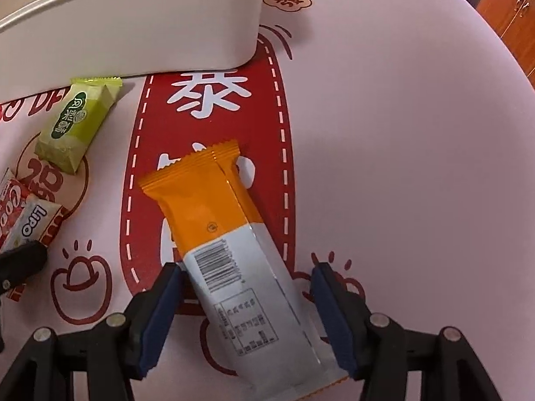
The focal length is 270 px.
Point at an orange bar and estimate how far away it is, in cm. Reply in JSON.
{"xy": [227, 251], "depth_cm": 10.8}
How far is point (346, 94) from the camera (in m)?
0.162
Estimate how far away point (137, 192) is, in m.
0.138
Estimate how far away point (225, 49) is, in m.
0.146
